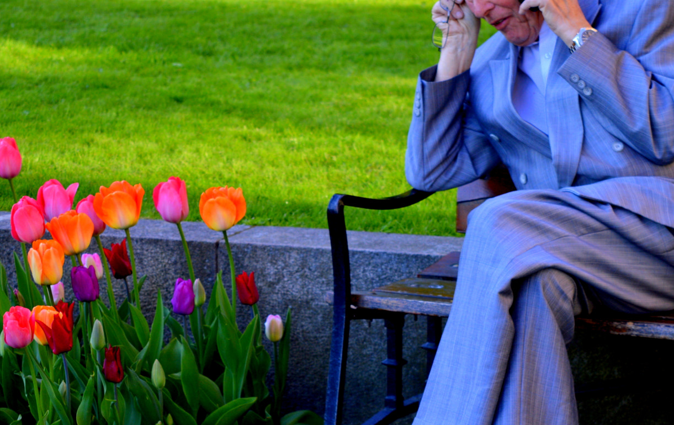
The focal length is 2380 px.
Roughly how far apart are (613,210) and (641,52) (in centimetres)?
58

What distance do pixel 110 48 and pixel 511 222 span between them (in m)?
8.97

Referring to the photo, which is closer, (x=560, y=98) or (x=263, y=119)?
(x=560, y=98)

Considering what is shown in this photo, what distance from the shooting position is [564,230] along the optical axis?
521 centimetres

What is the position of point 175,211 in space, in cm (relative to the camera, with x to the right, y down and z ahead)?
(-41, 0, 605)

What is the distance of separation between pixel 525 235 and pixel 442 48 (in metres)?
1.32

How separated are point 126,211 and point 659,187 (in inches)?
52.2

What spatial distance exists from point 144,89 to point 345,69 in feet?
4.39

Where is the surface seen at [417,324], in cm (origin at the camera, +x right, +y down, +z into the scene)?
(24, 33, 702)

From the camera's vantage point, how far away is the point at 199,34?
574 inches

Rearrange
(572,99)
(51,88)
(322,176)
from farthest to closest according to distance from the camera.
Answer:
(51,88) → (322,176) → (572,99)

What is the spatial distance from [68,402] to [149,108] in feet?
19.7

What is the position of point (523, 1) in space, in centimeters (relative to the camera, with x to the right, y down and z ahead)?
(46, -52, 584)

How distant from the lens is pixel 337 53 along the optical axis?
45.1 ft

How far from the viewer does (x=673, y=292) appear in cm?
546

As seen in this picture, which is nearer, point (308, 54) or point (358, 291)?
point (358, 291)

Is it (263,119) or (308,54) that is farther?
(308,54)

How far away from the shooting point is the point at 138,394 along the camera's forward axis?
577 cm

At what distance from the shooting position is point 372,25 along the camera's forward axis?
15.1 meters

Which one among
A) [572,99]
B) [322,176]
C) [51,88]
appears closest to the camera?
[572,99]

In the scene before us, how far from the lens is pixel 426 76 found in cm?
646

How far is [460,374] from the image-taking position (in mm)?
4986

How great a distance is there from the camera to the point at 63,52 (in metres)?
13.8
